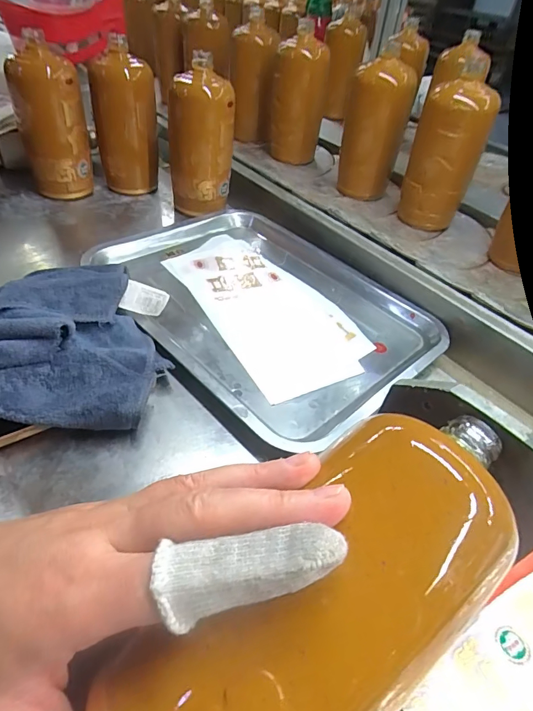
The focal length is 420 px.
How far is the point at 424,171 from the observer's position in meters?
0.564

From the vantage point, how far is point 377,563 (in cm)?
14.1

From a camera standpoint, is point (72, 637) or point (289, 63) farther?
point (289, 63)

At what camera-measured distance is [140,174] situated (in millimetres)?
720

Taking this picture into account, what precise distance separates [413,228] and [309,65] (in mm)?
319

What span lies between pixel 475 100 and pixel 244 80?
477 millimetres

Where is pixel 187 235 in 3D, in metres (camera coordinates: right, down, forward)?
(-0.103, -0.158, 0.555)

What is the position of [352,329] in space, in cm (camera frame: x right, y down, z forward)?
(9.4, -2.8, 45.9)

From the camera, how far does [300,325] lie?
0.463m

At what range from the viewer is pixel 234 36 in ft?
2.388

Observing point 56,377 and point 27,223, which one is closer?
point 56,377

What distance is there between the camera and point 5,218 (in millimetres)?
557

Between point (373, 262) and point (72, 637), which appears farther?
point (373, 262)

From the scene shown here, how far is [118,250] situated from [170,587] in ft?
1.446

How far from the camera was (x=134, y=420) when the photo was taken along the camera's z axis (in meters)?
0.315

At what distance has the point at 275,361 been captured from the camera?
438 mm

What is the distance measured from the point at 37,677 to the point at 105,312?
0.908 feet

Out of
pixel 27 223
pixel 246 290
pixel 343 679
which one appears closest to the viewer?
pixel 343 679

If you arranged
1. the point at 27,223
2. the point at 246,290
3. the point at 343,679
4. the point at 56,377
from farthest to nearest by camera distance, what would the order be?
1. the point at 27,223
2. the point at 246,290
3. the point at 56,377
4. the point at 343,679

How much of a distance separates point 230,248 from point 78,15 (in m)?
0.414

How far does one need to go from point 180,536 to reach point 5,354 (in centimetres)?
22.4

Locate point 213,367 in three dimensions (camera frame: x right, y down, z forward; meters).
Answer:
(-0.049, 0.011, 0.390)

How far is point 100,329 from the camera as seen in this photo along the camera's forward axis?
0.361 m
